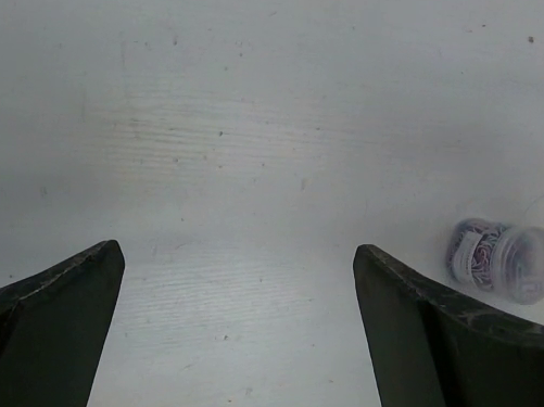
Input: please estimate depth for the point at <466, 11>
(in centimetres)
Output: Roughly 34.9 cm from the viewpoint.
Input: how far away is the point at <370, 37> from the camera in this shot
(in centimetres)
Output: Depth: 31.6 cm.
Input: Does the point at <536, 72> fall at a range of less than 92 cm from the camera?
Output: yes
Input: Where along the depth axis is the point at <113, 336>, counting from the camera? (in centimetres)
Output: The point at <113, 336> sits about 26.0 cm away.
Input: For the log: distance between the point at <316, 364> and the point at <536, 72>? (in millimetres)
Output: Roughly 317 mm.
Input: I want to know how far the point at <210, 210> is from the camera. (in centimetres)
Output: 27.8 cm or so.
